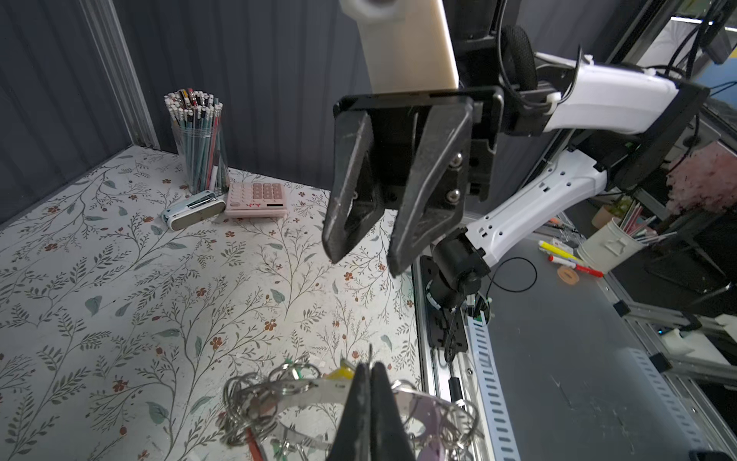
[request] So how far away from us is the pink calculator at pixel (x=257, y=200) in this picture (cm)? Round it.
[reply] Around 57 centimetres
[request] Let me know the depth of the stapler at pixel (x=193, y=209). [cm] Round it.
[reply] Around 50 centimetres
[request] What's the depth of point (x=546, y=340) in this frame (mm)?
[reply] Around 515 millimetres
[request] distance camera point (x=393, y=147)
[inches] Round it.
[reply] Around 6 inches
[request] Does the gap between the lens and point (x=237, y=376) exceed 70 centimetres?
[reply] No
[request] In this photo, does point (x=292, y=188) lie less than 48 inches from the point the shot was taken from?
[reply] Yes
